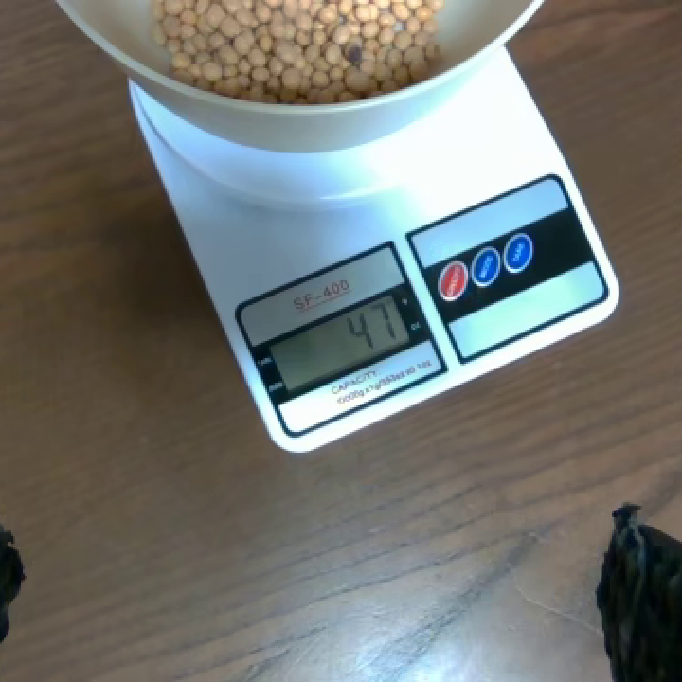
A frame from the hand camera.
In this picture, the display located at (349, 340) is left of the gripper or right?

right

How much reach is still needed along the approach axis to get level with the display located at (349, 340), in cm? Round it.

15 centimetres

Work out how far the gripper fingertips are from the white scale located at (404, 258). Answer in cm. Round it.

17 centimetres

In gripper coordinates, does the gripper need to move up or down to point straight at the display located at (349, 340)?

down

